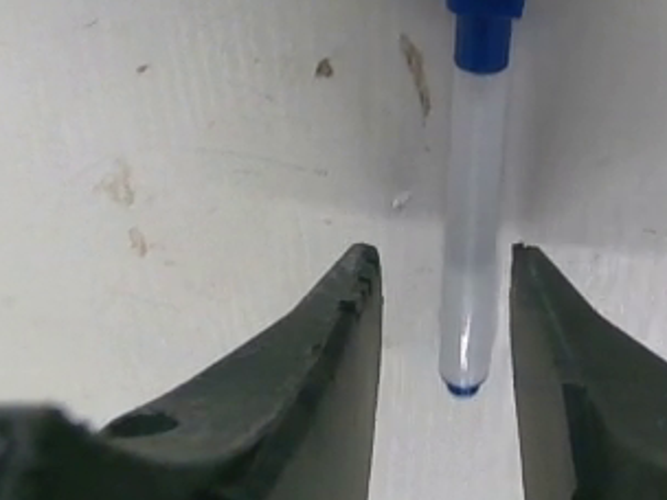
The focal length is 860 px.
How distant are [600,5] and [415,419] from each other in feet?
0.33

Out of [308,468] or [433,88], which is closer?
[308,468]

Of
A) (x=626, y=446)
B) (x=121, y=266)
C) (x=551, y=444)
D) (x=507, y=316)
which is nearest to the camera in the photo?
(x=626, y=446)

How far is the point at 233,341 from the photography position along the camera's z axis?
0.19 metres

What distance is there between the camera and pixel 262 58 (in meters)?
0.15

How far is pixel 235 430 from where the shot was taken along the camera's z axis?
73mm

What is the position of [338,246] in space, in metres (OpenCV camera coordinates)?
(0.001, -0.001, 0.170)

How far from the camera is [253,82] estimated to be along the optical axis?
6.09 inches

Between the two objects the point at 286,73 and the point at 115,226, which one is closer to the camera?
the point at 286,73

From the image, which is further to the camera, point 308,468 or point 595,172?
point 595,172

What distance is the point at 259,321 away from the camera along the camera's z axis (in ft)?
0.61

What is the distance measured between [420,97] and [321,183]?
0.03m

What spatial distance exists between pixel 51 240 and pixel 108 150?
3.0 cm

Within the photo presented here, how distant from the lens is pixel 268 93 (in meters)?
0.15

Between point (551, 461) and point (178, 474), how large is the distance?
52 mm

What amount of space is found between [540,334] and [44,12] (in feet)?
0.36

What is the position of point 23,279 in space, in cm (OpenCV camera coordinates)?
(-6.8, 0.6, 20.1)

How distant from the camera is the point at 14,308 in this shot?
0.21 m

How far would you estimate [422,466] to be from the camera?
19.7 cm

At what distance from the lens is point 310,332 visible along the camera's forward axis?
103 millimetres

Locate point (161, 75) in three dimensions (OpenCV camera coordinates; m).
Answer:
(-0.031, -0.032, 0.160)

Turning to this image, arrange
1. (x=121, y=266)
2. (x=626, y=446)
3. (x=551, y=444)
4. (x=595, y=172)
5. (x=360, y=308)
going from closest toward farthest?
1. (x=626, y=446)
2. (x=551, y=444)
3. (x=360, y=308)
4. (x=595, y=172)
5. (x=121, y=266)
